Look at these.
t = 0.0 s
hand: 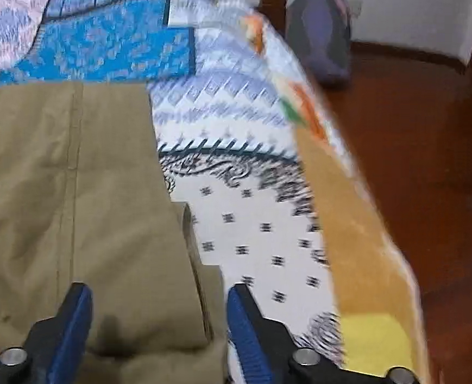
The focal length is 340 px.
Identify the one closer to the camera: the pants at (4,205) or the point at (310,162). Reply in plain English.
That's the pants at (4,205).
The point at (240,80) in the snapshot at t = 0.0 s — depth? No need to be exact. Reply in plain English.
About 33 centimetres from the camera.
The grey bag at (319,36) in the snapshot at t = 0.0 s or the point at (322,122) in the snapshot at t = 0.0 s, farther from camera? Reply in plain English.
The farther one is the grey bag at (319,36) in the snapshot at t = 0.0 s.
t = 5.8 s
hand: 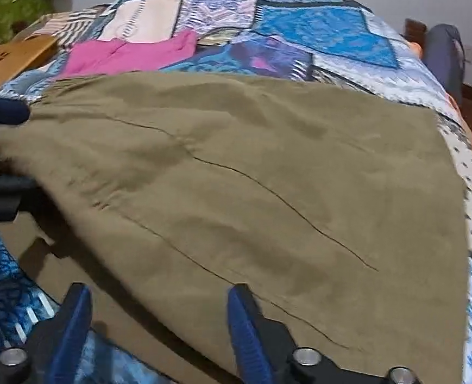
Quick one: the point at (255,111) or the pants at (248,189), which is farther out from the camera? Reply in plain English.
Looks like the point at (255,111).
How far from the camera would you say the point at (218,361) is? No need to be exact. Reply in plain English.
It's about 12 centimetres away.
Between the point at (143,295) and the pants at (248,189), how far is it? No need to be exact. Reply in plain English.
Looks like 8 centimetres.
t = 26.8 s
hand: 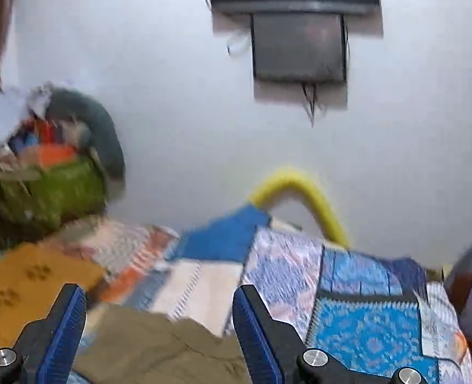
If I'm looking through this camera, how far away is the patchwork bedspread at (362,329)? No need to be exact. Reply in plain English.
Roughly 58 centimetres.
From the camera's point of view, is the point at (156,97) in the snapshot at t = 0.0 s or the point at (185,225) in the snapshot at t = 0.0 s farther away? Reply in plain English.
The point at (156,97) in the snapshot at t = 0.0 s is deeper.
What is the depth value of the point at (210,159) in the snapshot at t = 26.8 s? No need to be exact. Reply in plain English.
That's 164 centimetres.
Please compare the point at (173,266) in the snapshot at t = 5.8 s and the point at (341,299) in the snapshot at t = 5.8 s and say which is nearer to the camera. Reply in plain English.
I'd say the point at (173,266) in the snapshot at t = 5.8 s.
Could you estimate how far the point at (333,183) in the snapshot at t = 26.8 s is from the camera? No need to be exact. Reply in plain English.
The depth is 152 centimetres.
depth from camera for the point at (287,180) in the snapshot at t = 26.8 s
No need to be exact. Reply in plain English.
Estimated at 155 centimetres.
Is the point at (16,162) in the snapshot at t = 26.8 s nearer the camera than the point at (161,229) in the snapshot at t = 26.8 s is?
no
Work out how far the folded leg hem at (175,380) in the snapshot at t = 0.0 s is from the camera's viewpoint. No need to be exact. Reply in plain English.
Roughly 14 centimetres.
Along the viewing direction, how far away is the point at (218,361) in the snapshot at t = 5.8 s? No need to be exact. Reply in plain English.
It's roughly 12 centimetres from the lens.
